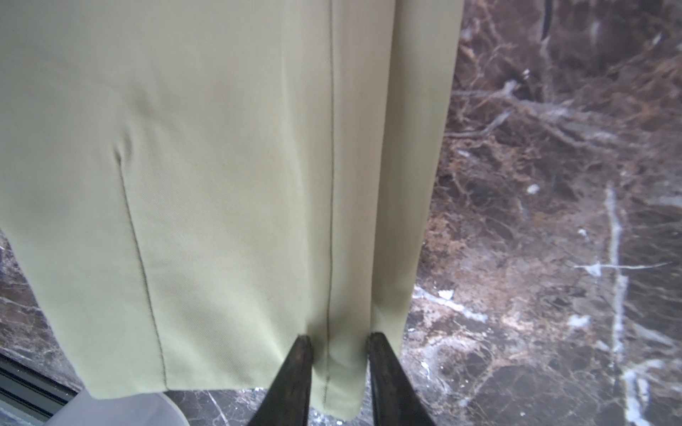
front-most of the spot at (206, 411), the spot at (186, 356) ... The spot at (186, 356).
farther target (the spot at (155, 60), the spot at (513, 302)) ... The spot at (513, 302).
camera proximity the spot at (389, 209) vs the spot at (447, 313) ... The spot at (389, 209).
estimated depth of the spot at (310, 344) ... 10.2 centimetres.
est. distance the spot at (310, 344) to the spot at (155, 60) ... 12.2 centimetres.
